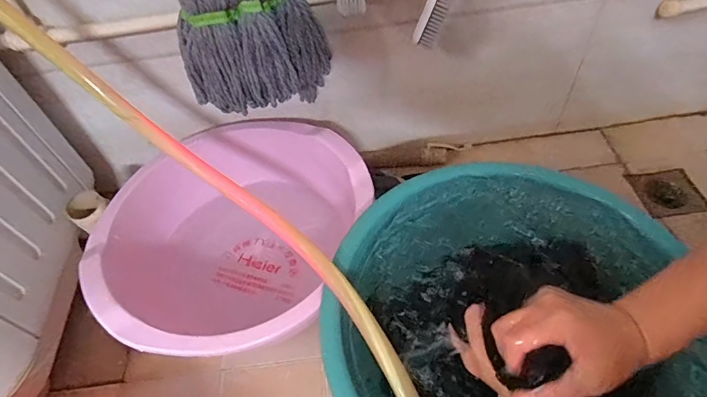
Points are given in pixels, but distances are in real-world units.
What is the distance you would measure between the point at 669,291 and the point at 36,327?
2.271ft

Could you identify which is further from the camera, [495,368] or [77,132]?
[77,132]

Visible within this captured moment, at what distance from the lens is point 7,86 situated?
56.6 cm

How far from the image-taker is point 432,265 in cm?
52.0

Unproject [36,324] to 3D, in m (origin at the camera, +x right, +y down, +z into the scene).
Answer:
(-0.409, 0.162, 0.540)

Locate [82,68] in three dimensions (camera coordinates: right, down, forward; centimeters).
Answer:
(-30.9, -14.8, 47.8)

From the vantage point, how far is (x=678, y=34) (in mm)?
745

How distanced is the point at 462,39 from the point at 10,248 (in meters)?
0.705

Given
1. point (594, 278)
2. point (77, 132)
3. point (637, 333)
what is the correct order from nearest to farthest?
1. point (637, 333)
2. point (594, 278)
3. point (77, 132)

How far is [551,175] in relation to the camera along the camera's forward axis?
574mm

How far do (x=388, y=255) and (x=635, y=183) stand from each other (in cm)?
56.7

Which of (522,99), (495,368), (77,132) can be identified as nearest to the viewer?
(495,368)

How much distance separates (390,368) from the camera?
17.22 inches

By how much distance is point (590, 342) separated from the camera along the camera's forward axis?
11.95 inches

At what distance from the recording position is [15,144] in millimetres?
556

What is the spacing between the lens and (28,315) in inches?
20.81

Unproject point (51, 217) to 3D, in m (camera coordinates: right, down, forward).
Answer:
(-0.430, 0.028, 0.596)

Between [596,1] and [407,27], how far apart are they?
1.001 feet

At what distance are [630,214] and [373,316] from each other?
35.5 centimetres

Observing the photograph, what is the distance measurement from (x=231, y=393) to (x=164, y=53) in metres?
0.522

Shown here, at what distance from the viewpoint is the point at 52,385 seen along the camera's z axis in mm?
622

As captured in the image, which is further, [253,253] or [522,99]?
[522,99]

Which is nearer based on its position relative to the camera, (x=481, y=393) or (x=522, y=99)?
(x=481, y=393)
